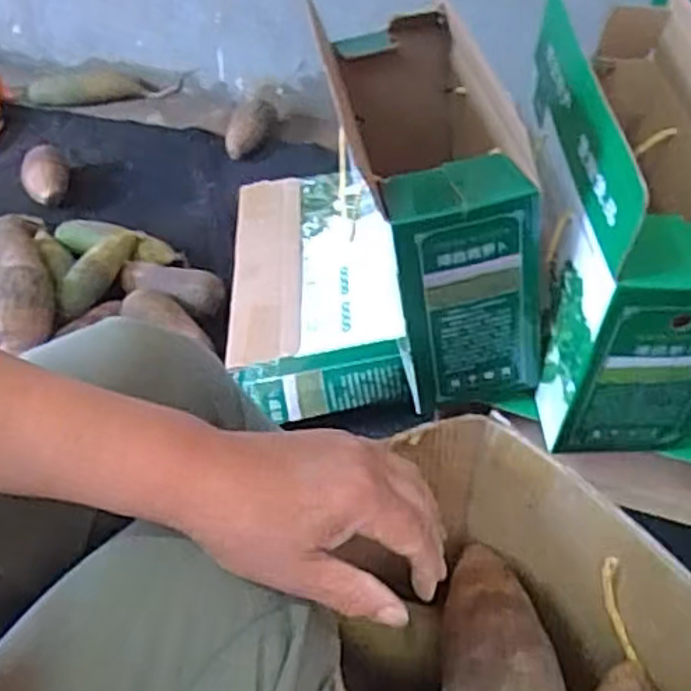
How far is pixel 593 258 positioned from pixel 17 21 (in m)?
1.17

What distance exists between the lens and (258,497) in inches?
14.01

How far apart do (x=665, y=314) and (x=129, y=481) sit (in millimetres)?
465

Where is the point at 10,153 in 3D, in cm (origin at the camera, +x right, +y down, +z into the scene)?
(-54.8, -31.7, 128.2)

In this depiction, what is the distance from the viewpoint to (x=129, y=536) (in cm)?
39.3

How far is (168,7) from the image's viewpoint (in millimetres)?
1280

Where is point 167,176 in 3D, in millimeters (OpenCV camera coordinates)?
(-294, -281, 1286)

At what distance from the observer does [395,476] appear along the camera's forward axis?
39.0 cm

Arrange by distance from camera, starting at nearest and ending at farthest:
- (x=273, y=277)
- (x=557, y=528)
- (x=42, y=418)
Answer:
(x=42, y=418)
(x=557, y=528)
(x=273, y=277)

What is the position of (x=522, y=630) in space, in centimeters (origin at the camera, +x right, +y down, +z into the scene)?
(10.9, 17.1, 49.7)

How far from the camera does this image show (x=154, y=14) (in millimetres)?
1296

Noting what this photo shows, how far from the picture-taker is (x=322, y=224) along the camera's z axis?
1.06 m

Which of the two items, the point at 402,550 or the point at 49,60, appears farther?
the point at 49,60

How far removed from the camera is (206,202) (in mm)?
1244

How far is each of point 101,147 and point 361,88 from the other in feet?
1.98

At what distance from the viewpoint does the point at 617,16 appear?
0.78 metres

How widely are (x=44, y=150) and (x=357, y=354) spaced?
68.8cm

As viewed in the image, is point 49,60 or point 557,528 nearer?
point 557,528

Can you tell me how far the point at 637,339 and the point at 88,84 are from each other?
114.2 centimetres

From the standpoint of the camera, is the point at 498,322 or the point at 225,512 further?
the point at 498,322

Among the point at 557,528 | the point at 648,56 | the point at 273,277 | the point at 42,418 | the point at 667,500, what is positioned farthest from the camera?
the point at 273,277

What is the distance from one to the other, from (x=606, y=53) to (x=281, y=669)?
29.15 inches

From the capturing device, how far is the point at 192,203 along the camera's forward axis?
1243 millimetres
